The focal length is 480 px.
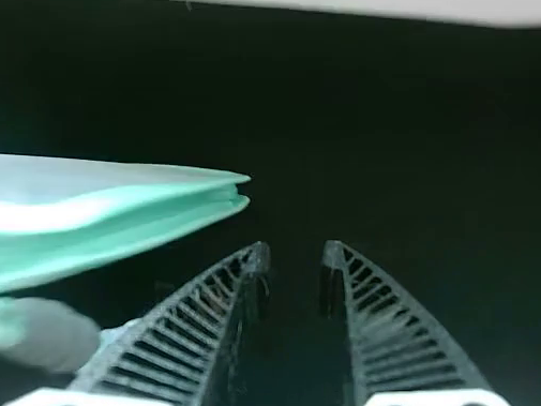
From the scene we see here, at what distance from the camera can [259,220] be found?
1.054 feet

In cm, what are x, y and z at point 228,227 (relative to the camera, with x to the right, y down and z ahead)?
(-2.8, 1.6, 32.2)

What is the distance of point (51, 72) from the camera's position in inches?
15.31

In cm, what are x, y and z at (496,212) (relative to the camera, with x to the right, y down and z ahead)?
(14.3, 0.6, 29.9)

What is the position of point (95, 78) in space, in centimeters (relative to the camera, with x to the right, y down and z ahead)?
(-13.4, -9.6, 38.0)

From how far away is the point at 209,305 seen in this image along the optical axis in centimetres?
11.3

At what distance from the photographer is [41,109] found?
0.378m

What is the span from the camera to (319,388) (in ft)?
0.924

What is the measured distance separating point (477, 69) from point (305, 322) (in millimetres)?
215

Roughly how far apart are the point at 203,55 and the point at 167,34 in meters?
0.037

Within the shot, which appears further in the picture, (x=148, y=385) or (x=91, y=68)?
(x=91, y=68)

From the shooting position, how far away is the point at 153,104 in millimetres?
365

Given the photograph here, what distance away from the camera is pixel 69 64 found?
389mm

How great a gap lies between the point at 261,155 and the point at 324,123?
5.0cm

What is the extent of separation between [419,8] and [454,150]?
0.394ft

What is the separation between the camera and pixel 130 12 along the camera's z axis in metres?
0.398

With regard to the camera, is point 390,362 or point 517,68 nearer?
point 390,362

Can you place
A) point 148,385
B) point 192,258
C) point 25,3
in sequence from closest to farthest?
point 148,385 < point 192,258 < point 25,3

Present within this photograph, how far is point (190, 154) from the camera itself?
1.134 ft

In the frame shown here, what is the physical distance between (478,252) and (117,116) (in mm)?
270

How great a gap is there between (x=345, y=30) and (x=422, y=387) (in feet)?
1.064

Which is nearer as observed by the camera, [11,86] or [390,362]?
[390,362]

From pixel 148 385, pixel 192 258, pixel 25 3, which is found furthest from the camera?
pixel 25 3
